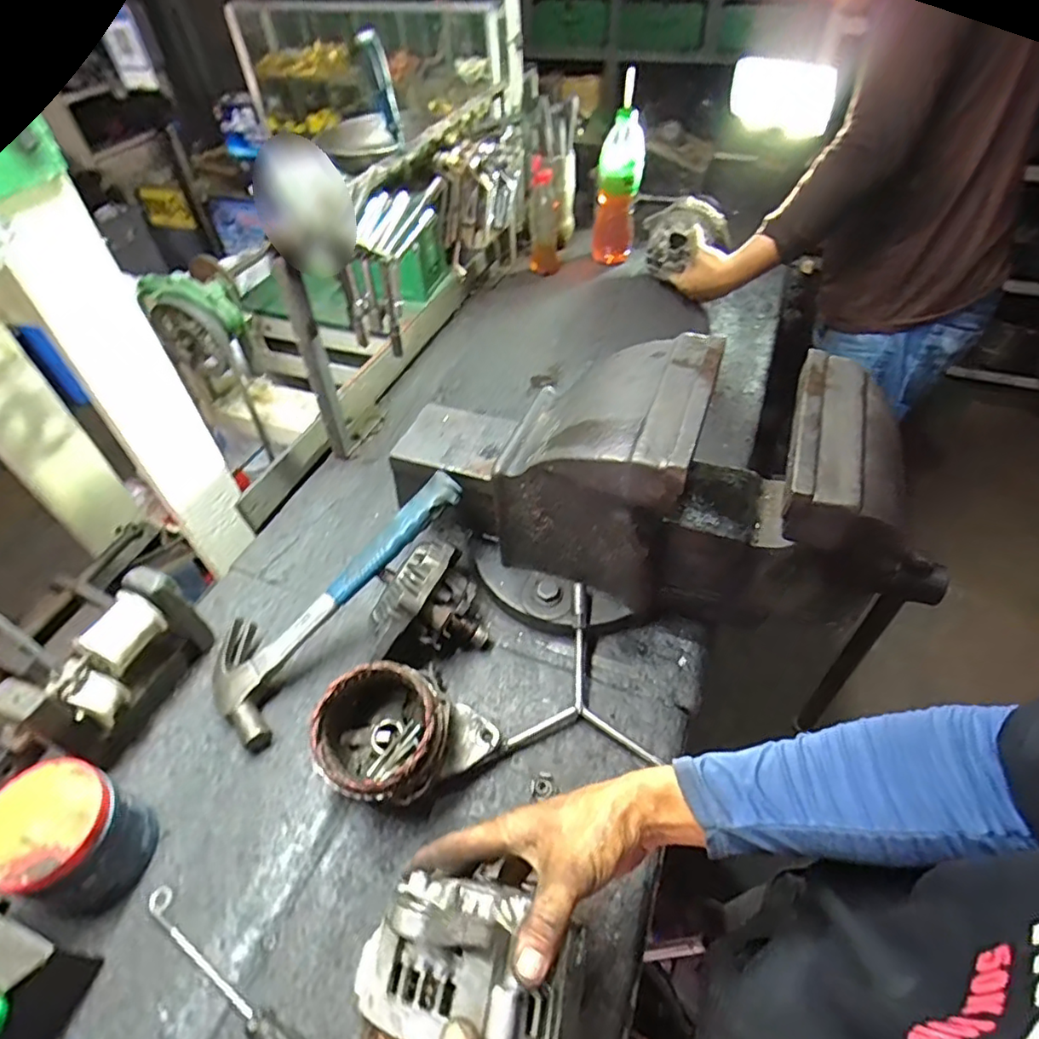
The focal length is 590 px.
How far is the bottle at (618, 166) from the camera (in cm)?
122.0
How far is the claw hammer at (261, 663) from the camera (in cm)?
62.0
